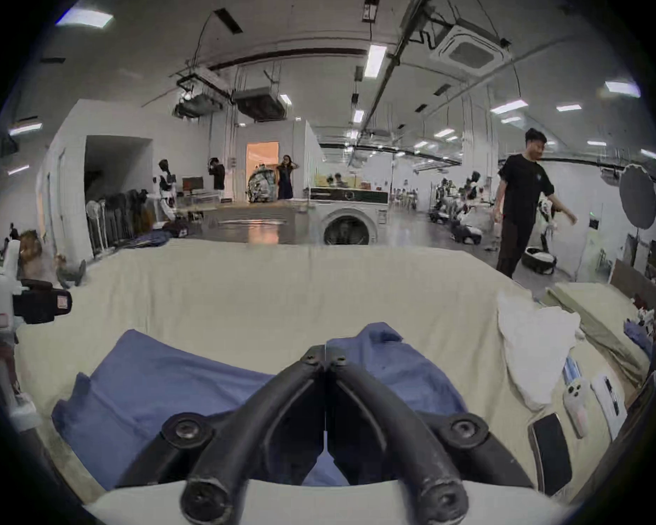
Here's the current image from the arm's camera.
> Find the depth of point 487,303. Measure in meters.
0.473m
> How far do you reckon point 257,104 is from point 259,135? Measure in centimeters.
147.6cm
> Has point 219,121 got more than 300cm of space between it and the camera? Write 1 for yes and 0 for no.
1
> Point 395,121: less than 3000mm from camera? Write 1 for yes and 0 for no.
0
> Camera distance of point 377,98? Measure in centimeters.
449.1cm
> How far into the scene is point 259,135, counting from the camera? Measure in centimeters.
550.8cm
